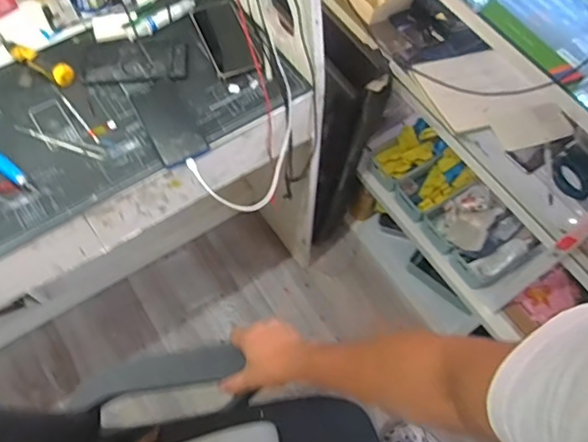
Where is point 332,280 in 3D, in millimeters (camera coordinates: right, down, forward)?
(111, 170, 1483)

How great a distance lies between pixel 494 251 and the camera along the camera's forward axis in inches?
44.37

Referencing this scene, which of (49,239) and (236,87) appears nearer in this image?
(49,239)

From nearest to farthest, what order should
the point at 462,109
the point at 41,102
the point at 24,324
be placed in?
1. the point at 41,102
2. the point at 462,109
3. the point at 24,324

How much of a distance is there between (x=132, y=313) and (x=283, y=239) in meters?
0.475

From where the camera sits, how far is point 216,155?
2.788 feet

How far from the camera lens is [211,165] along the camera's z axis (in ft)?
2.795

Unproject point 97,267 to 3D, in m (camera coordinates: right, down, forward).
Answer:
(-0.545, 0.129, 1.435)

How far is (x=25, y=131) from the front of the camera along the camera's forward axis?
78.7 cm

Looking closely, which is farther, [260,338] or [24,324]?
[24,324]

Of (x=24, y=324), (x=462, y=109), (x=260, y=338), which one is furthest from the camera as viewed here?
(x=24, y=324)

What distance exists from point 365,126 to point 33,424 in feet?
2.668

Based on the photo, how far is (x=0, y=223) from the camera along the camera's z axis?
2.386ft

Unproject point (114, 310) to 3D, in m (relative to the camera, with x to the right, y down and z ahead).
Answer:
(-0.502, 0.250, 1.446)

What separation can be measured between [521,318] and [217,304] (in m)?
0.778

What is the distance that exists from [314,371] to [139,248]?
39.32 inches

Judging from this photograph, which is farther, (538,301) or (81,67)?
(538,301)

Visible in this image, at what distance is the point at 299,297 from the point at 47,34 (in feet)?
2.984

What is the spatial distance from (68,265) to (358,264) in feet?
2.948

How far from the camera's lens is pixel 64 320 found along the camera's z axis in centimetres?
141.4

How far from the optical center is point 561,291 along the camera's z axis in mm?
1117

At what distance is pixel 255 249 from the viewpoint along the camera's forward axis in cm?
155.6

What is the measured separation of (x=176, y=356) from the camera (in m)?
0.754
